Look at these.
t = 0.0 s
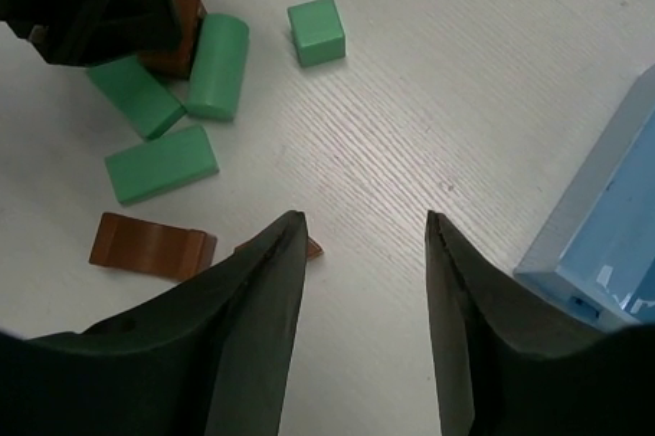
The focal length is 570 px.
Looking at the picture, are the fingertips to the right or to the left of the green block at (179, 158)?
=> right
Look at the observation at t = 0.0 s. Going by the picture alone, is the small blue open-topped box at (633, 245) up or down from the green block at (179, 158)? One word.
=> down
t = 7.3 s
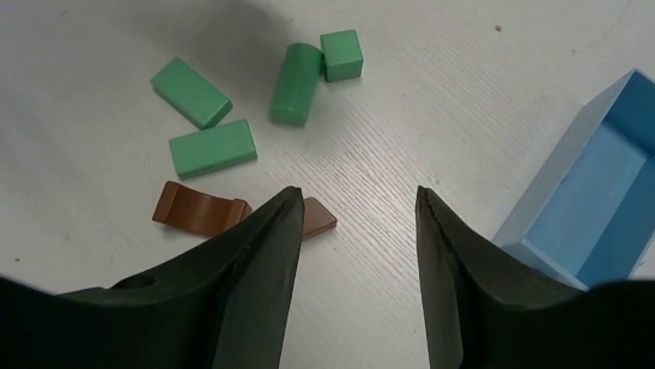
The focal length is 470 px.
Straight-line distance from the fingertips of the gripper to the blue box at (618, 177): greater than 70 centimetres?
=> no
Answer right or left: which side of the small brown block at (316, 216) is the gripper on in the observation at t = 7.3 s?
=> right
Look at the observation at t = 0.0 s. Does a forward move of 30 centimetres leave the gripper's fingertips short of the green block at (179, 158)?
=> no
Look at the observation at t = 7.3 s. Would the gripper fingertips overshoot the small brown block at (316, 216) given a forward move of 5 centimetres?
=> no
